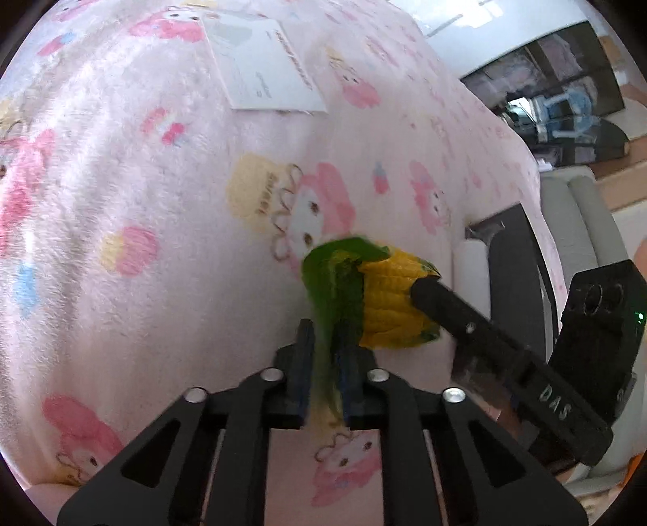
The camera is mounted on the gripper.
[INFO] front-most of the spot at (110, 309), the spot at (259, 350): The spot at (110, 309).
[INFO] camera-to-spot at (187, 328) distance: 3.5 in.
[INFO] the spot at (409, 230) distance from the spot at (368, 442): 6.8 in.
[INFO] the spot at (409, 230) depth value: 8.1 in.
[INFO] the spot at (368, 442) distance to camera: 5.4 in.
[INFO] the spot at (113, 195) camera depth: 2.9 in.
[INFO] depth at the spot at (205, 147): 4.2 in.
